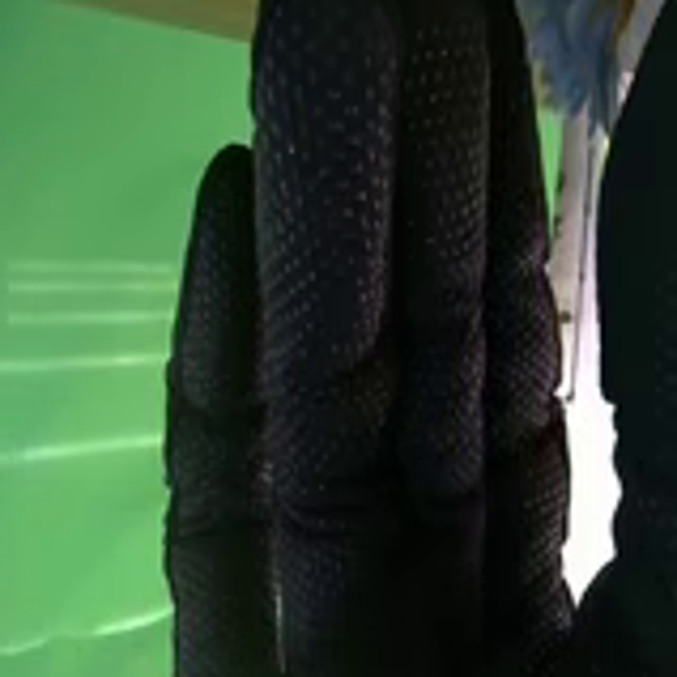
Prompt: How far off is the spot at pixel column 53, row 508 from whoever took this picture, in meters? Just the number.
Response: 1.095

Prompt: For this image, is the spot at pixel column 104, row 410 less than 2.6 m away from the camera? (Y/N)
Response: Y

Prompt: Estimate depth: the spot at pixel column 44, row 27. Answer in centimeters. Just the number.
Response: 99.4

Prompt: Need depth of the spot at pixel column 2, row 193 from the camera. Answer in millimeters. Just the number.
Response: 999

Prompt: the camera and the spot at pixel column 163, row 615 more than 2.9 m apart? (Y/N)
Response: N

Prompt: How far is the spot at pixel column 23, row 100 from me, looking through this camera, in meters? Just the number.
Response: 0.997

